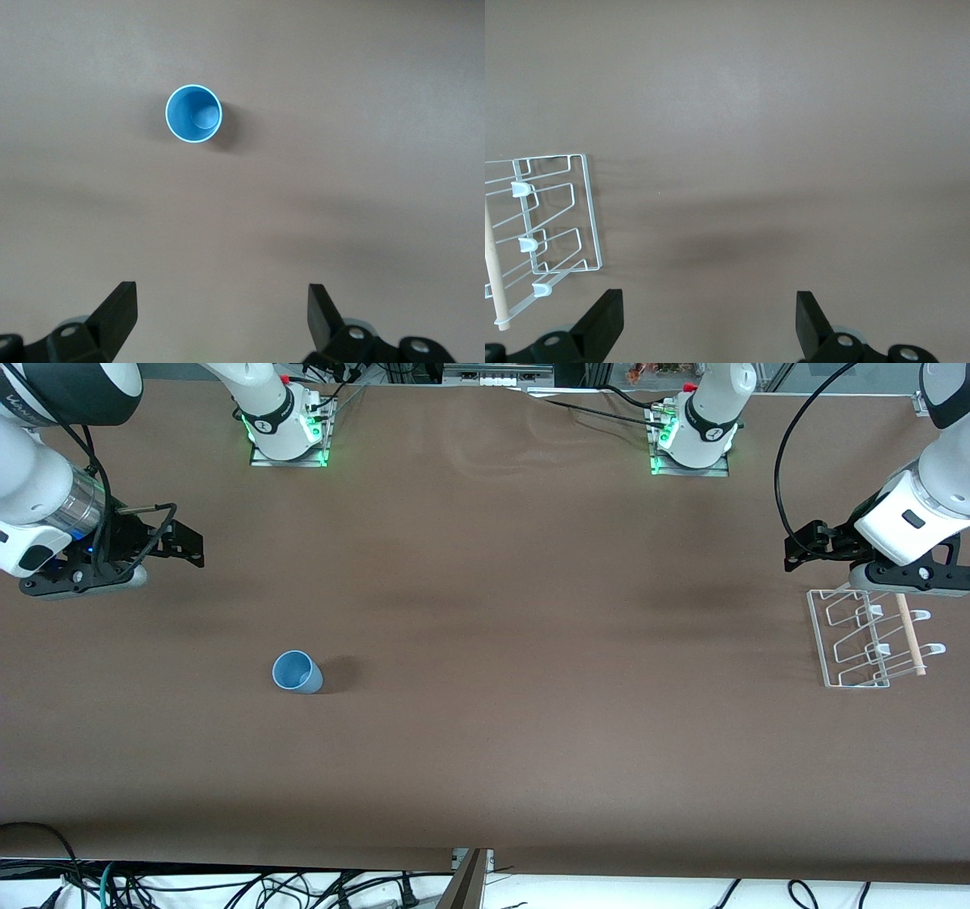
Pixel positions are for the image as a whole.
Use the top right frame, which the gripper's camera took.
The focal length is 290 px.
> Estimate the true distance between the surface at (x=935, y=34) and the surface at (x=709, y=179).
0.471 meters.
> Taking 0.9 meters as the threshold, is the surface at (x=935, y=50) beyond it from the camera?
No.
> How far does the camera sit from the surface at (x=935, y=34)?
0.508 meters.
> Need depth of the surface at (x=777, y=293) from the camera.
0.588 meters.
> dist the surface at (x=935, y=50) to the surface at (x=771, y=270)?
0.497 meters.
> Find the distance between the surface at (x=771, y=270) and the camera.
0.581 meters.
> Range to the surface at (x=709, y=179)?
0.554 meters.
